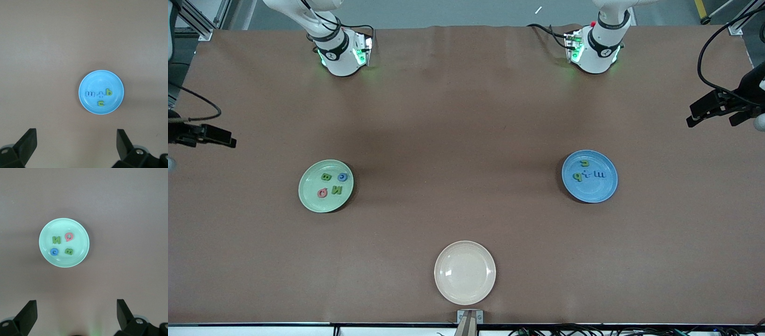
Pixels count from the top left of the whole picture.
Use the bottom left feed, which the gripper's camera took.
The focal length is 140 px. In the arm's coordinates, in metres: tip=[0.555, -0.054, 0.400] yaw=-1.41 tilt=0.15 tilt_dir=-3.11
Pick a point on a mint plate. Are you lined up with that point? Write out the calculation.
Mint plate: at (64, 225)
Where the gripper would land: (84, 241)
Offset right in the picture ≈ -0.078 m
Offset up in the picture ≈ 0.063 m
Picture right, in the arm's axes = (cos(yaw), sin(yaw)) = (cos(-1.41), sin(-1.41)) = (0.160, -0.987)
Picture up, in the arm's axes = (-sin(yaw), cos(yaw)) = (0.987, 0.160)
Move = offset right × picture right + offset up × picture up = -0.078 × (0.160, -0.987) + 0.063 × (0.987, 0.160) = (0.050, 0.087) m
Goal = tip + move = (0.555, -0.054) + (0.050, 0.087) = (0.605, 0.033) m
Distance to move = √(0.050² + 0.087²) = 0.100 m
Lined up (within 0.02 m)? 0.100 ≥ 0.02, so no
